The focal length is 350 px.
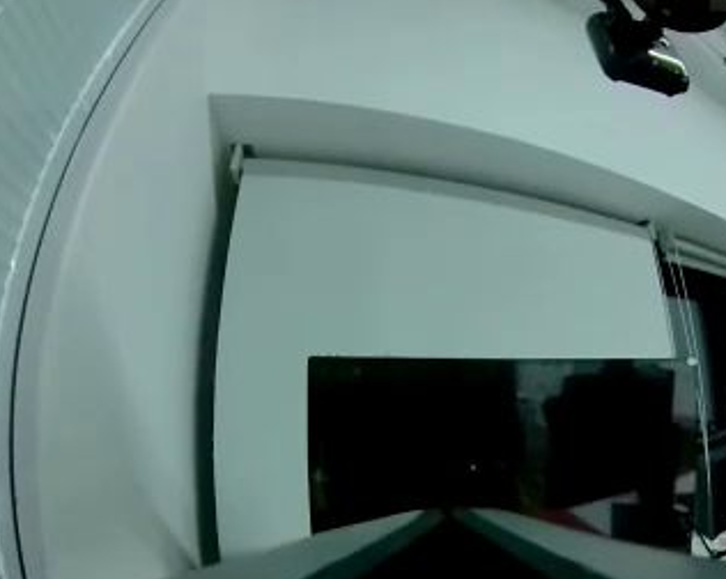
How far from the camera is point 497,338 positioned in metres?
0.731

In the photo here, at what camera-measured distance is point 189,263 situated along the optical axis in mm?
681

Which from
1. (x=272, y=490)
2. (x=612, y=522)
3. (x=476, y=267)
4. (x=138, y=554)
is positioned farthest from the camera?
(x=476, y=267)

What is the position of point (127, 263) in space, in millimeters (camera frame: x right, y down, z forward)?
(-325, -44, 456)

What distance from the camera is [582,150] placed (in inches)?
30.83

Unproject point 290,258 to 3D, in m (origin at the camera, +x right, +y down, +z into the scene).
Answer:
(-0.151, -0.066, 0.740)

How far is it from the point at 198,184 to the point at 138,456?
0.512 meters

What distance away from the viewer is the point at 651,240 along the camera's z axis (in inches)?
36.27

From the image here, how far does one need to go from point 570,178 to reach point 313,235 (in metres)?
0.691

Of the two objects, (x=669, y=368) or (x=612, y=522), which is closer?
(x=612, y=522)

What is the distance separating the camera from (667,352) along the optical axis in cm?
78.8

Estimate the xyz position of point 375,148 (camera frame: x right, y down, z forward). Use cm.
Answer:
(2.3, -33.2, 80.7)

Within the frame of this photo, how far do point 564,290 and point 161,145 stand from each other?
2.970 ft

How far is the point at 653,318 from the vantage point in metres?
0.818

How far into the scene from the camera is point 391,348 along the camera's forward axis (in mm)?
698

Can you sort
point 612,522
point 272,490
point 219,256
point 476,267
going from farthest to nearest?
1. point 219,256
2. point 476,267
3. point 272,490
4. point 612,522

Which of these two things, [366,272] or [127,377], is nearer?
[127,377]

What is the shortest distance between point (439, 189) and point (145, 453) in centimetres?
81.1

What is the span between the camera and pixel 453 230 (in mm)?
811

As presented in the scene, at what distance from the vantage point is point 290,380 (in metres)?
0.657

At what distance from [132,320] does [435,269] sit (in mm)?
581

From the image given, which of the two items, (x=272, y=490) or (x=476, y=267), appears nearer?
(x=272, y=490)

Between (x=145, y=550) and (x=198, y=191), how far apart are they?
0.640 metres
